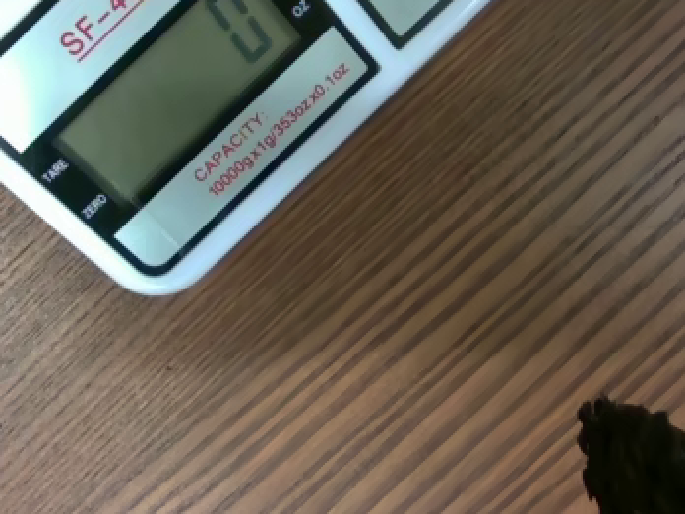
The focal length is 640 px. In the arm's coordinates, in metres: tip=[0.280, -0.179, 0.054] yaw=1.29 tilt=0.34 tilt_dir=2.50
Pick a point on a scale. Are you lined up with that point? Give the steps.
Scale: at (148, 14)
Going straight down, the gripper lands at: (269, 300)
Offset right in the picture ≈ -0.025 m
Offset up in the picture ≈ 0.066 m
Picture right, in the arm's axes = (cos(yaw), sin(yaw)) = (cos(1.29), sin(1.29)) = (0.277, 0.961)
Picture up, in the arm's axes = (-sin(yaw), cos(yaw)) = (-0.961, 0.277)
Move = offset right × picture right + offset up × picture up = -0.025 × (0.277, 0.961) + 0.066 × (-0.961, 0.277) = (-0.070, -0.006) m
Target = tip + move = (0.280, -0.179) + (-0.070, -0.006) = (0.210, -0.185) m
Length of the move = √((-0.070)² + (-0.006)²) = 0.070 m
Lined up (within 0.02 m)? 0.070 ≥ 0.02, so no
